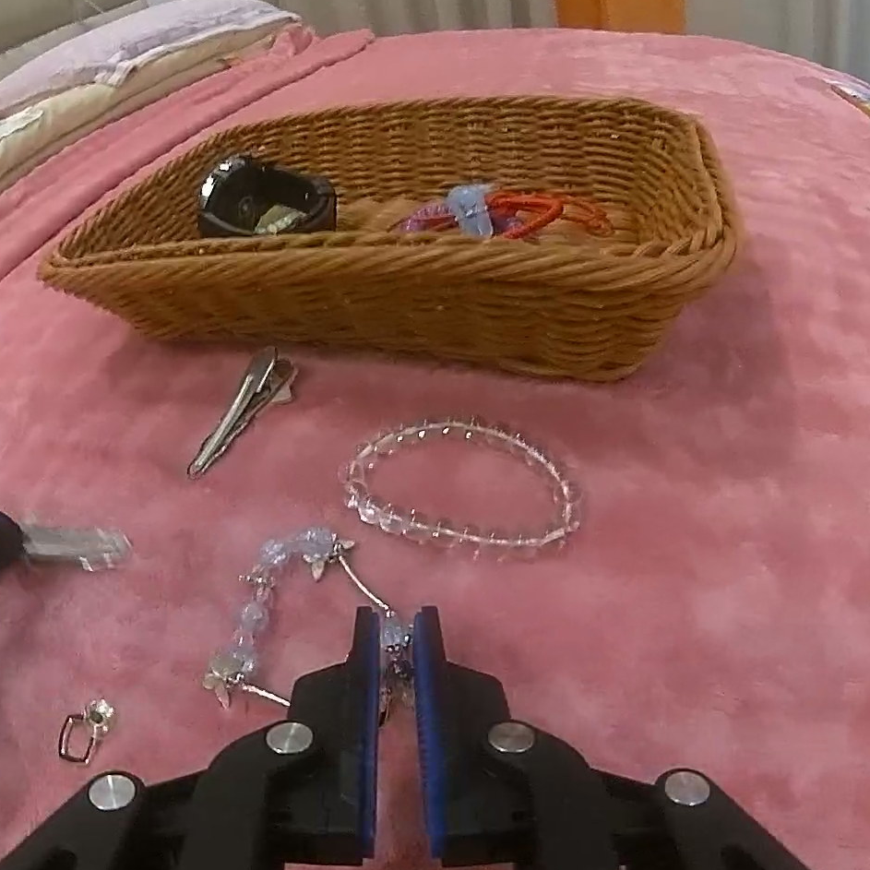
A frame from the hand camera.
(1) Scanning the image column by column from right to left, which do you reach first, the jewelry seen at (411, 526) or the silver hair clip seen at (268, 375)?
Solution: The jewelry
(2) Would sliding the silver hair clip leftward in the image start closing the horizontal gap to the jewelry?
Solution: No
